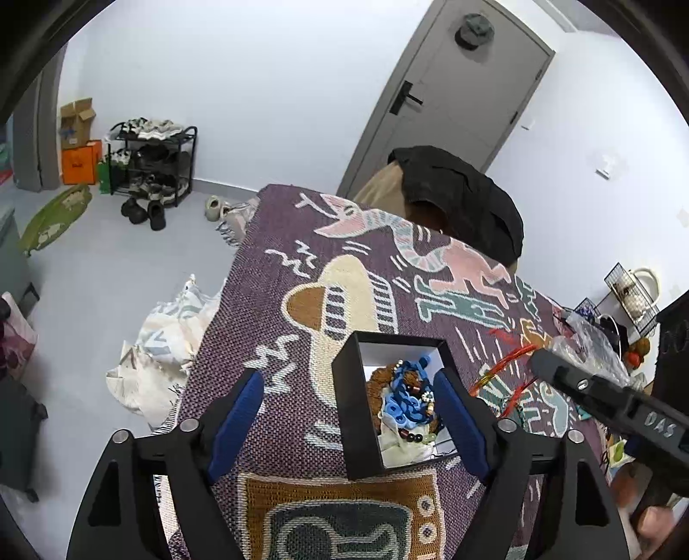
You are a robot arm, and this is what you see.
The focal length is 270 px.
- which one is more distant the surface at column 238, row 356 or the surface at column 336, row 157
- The surface at column 336, row 157.
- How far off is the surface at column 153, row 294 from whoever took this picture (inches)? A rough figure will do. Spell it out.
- Thirty-eight inches.
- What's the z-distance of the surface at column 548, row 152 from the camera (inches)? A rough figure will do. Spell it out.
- Thirty-nine inches.
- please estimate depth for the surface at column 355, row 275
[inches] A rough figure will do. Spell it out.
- Fourteen inches.
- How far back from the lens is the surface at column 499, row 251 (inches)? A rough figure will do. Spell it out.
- Twenty-six inches.
